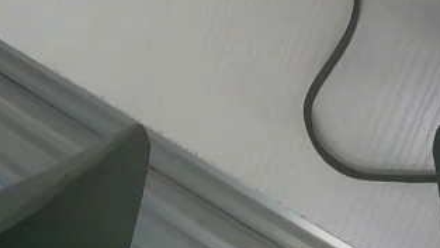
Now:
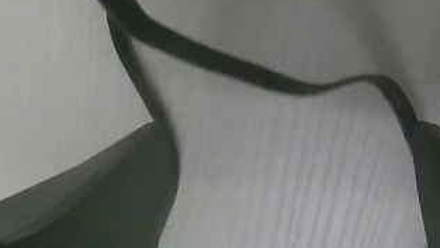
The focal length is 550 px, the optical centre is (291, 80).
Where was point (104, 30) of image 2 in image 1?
out of view
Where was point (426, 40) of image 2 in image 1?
out of view
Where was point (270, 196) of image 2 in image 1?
[419, 60]
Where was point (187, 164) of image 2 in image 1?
[362, 24]
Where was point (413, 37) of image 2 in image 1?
out of view
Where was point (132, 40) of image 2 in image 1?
out of view
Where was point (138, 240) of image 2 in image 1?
on the gripper
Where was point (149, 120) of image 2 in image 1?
out of view
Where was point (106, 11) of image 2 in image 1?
out of view
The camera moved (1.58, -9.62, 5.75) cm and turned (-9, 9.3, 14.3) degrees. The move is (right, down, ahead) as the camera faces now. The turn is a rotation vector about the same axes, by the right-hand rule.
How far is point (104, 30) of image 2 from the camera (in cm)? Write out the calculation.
Match in image 1: out of view, so can't triangulate
Depth by eye ≈ 17.4 cm
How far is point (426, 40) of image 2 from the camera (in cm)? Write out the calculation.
Match in image 1: out of view, so can't triangulate
Depth by eye ≈ 15.6 cm
